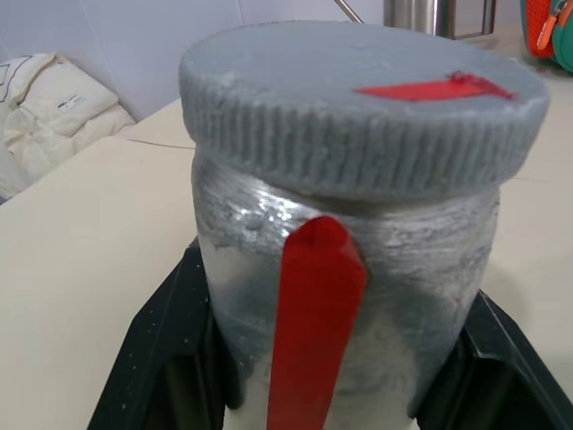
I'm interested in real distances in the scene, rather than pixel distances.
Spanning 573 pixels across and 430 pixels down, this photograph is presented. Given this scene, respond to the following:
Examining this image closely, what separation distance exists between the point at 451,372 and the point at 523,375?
0.034 ft

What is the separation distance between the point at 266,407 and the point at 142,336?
0.078 feet

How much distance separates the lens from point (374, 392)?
0.195ft

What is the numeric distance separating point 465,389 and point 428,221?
30 mm

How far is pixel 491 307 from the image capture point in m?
0.07

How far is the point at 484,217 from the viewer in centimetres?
5.6

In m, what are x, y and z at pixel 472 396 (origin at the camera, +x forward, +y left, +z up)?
(0.061, -0.030, -0.029)

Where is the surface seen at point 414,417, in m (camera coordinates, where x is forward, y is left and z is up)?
(0.068, -0.023, -0.036)

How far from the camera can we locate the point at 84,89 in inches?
35.00

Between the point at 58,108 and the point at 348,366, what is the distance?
1008 millimetres

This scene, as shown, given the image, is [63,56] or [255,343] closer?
[255,343]

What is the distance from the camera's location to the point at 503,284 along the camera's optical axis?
171 mm

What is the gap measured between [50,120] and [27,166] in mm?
127

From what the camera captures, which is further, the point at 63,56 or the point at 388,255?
the point at 63,56

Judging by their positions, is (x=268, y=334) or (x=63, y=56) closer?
(x=268, y=334)

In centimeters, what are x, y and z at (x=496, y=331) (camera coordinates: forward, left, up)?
(6.2, -3.4, -1.9)

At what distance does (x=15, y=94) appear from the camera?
0.86 m

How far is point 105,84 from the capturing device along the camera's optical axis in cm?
95.7

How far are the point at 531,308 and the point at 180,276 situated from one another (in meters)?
0.15

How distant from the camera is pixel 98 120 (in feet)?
2.92

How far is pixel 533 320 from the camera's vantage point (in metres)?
0.15
